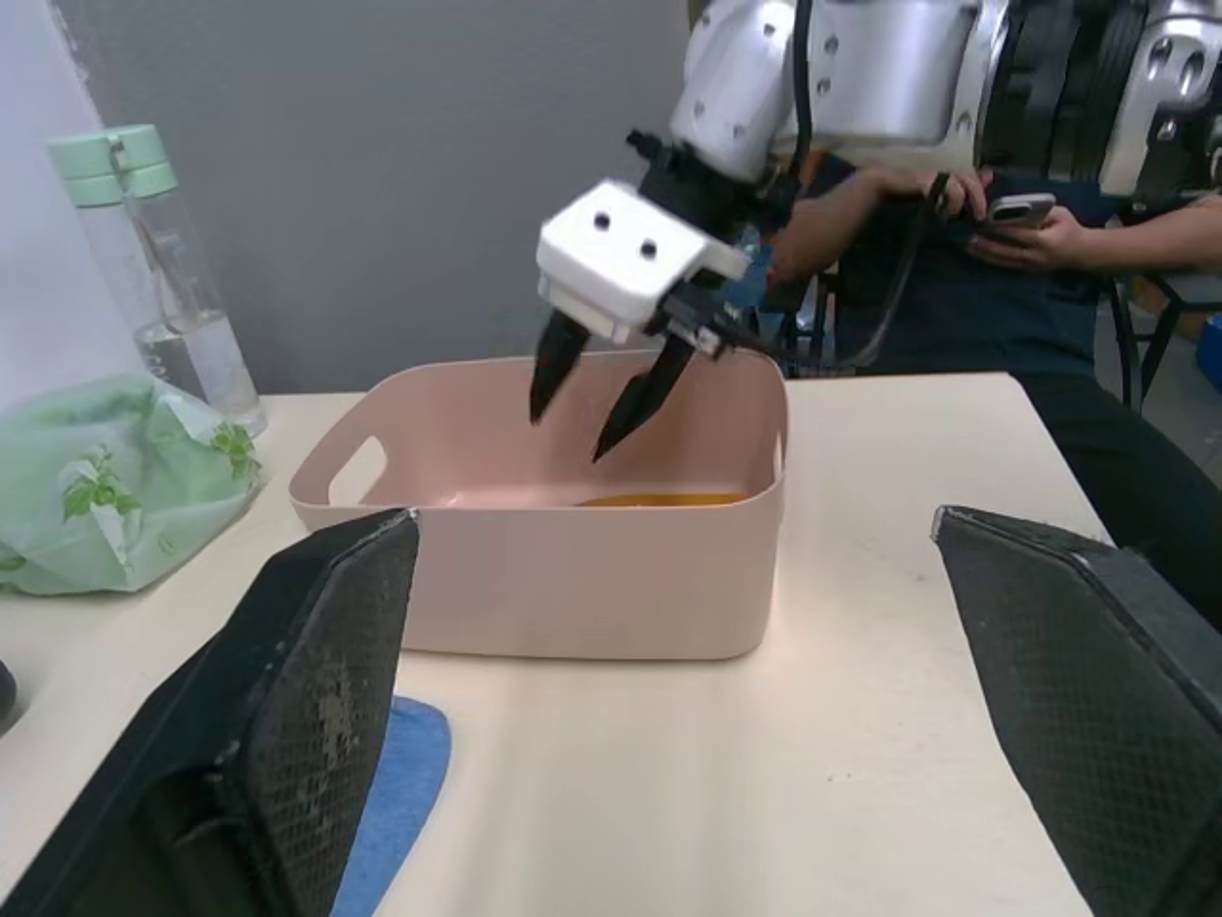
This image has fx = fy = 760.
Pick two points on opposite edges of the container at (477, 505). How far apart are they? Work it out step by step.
True size ≈ 19.3 cm
Endpoints: (294, 505), (781, 505)
Size in the image = 781 − 294 = 487 px
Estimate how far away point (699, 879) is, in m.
0.258
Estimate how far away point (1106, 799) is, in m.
0.067
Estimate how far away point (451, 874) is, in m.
0.272
